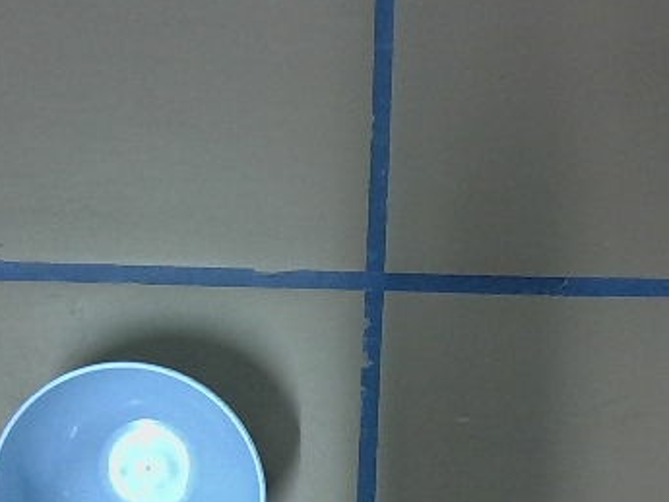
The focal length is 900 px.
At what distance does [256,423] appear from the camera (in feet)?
1.601

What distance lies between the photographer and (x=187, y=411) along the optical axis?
1.541 ft

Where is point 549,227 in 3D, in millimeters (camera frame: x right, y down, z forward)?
(114, -12, 479)

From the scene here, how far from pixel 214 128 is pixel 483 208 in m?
0.148

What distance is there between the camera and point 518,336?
0.482 meters

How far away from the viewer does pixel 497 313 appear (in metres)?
0.481

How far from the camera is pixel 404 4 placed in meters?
0.473

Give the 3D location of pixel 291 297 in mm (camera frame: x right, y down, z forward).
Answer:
(-23, 25, 483)

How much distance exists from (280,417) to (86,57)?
0.216 metres

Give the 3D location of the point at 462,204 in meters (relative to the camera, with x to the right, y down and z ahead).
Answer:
(0.068, -0.024, 0.479)

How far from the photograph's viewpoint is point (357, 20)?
474mm

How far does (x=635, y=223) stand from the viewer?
0.478 meters

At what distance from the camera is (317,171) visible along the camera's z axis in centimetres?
47.8

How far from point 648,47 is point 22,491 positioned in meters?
0.395

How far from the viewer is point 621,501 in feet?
1.595

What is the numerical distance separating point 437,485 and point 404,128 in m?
0.194

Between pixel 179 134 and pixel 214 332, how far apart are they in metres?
0.106

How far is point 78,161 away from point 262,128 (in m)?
0.099
